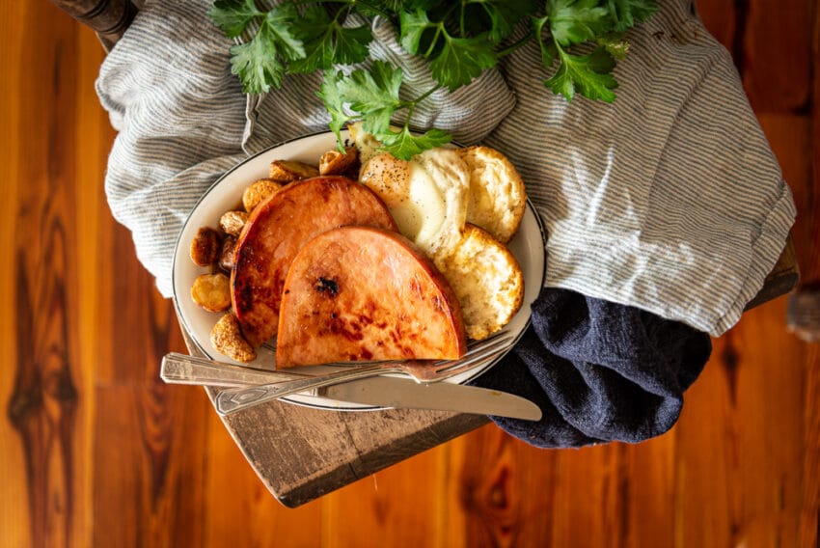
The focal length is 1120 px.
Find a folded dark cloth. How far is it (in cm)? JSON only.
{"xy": [598, 370], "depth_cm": 71.6}
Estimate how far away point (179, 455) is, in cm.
97.6
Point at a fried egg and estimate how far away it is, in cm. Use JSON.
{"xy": [423, 195], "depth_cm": 69.7}
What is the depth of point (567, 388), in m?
0.73
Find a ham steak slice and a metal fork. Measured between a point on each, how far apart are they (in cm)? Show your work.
Ham steak slice: at (367, 301), depth ≈ 70.3 cm
Metal fork: at (369, 369), depth ≈ 70.1 cm
Difference in the image plane ≈ 4.3 cm
Depth difference = 70.3 - 70.1 = 0.2 cm
Straight-line distance = sqrt(difference in the image plane^2 + depth difference^2) = sqrt(4.3^2 + 0.2^2) = 4.3 cm
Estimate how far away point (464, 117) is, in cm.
70.6
